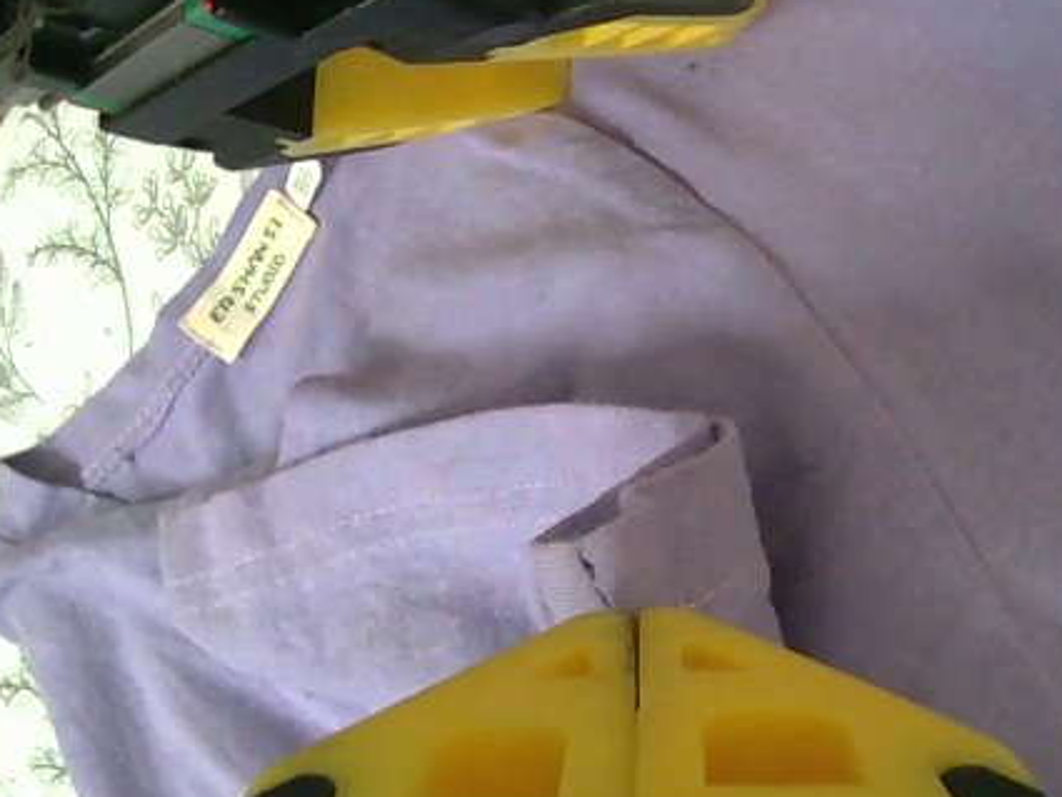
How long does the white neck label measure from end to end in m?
0.042 metres.

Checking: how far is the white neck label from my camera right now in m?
Roughly 0.234 metres from the viewpoint.

